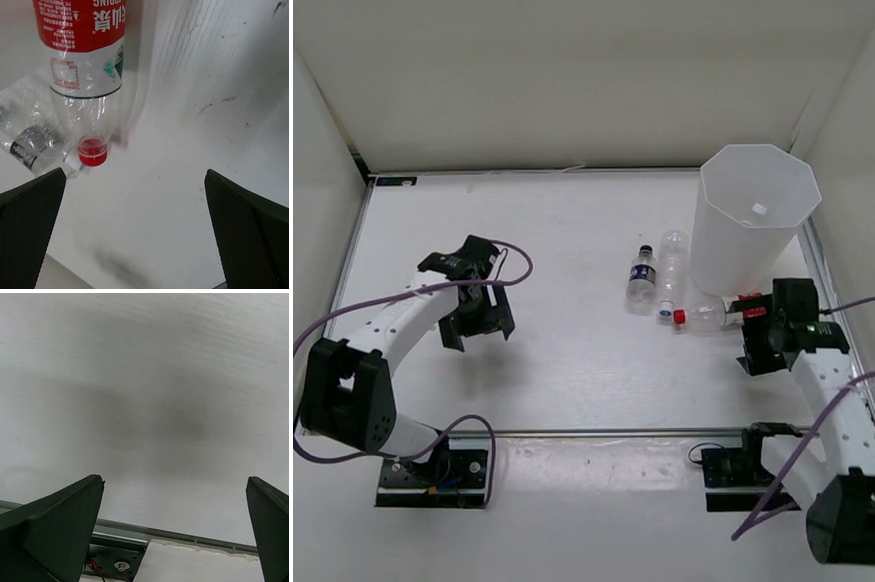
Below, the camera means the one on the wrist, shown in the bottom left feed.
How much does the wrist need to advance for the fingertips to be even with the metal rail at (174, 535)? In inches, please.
Around 1.5 in to go.

